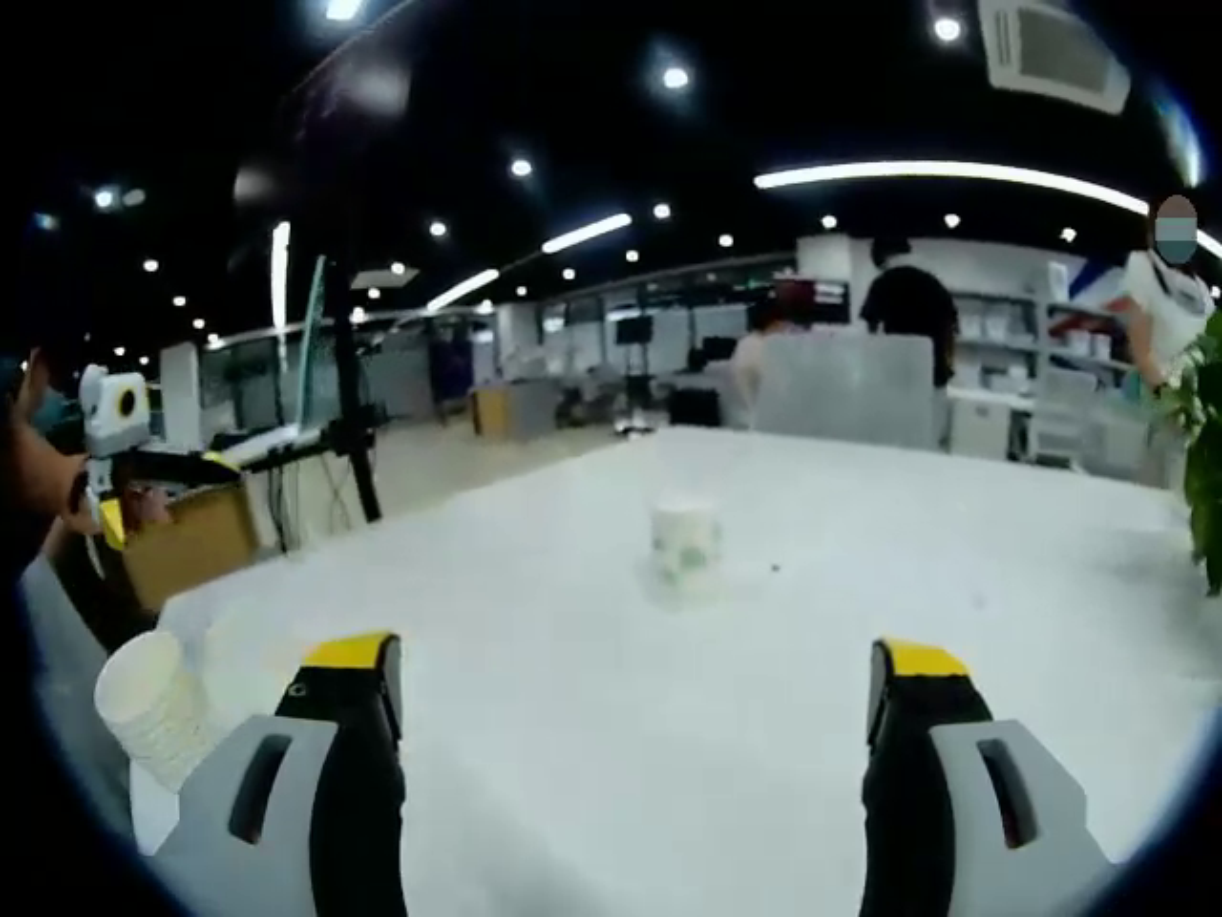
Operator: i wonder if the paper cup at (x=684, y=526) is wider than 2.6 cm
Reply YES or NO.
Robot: YES
